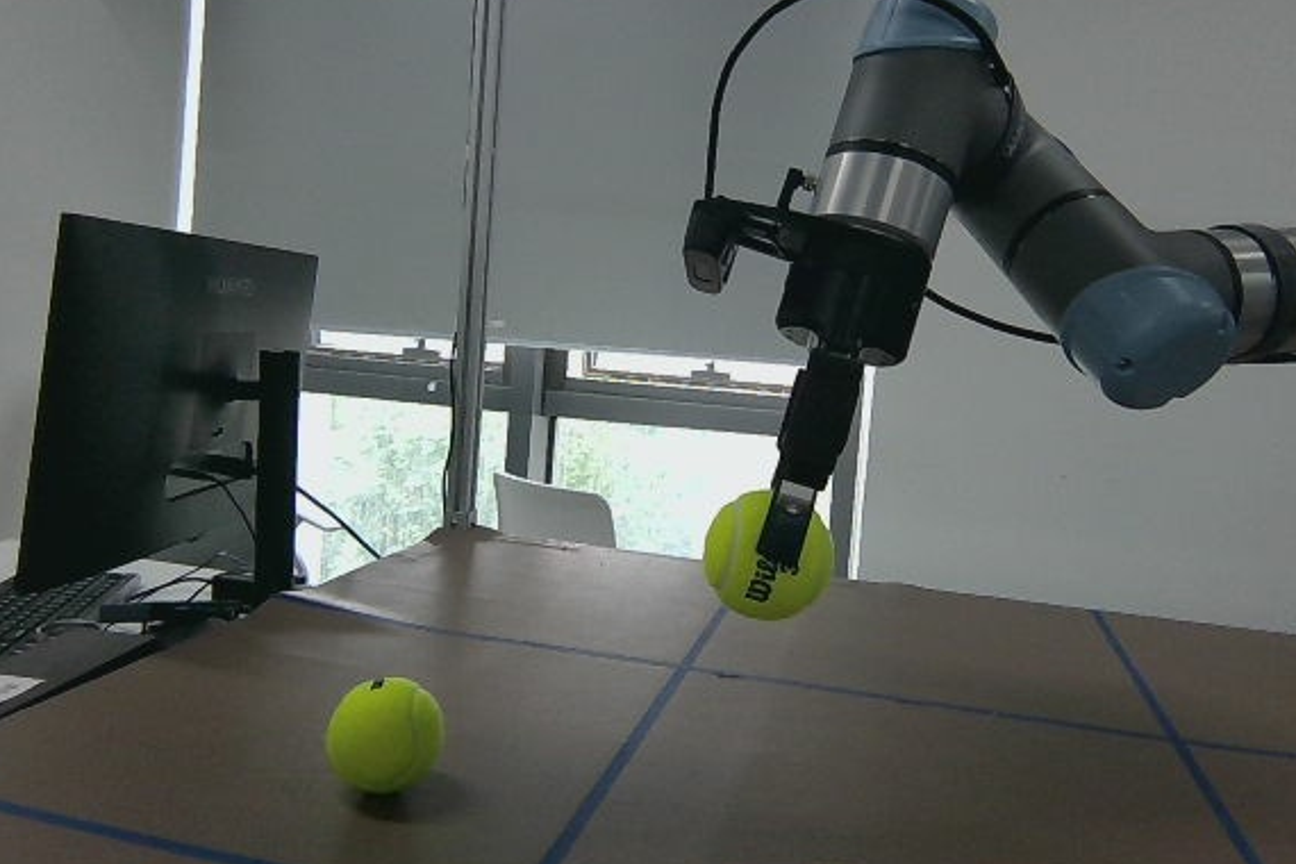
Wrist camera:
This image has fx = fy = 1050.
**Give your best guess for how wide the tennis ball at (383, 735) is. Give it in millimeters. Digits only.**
67

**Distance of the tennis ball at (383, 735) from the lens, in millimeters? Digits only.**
620

